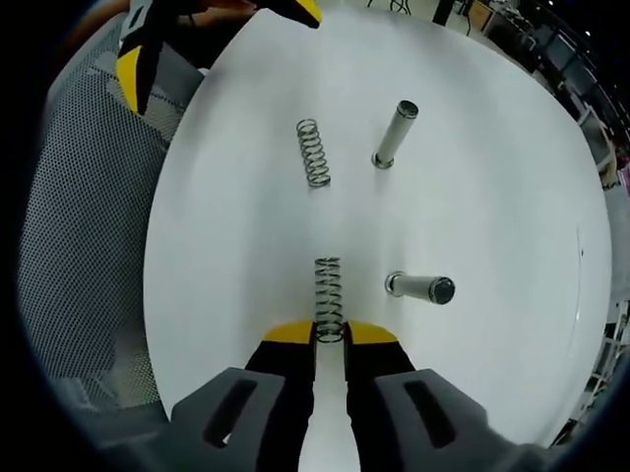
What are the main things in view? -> Springs, metal pins, grippers, a table and a mesh chair
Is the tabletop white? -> Yes, it is.
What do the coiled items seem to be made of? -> Shiny metal
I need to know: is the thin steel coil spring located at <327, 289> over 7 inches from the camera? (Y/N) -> N
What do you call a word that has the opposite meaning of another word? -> A word with the opposite meaning is called an antonym.
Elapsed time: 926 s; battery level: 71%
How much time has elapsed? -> The elapsed time is 926 s.
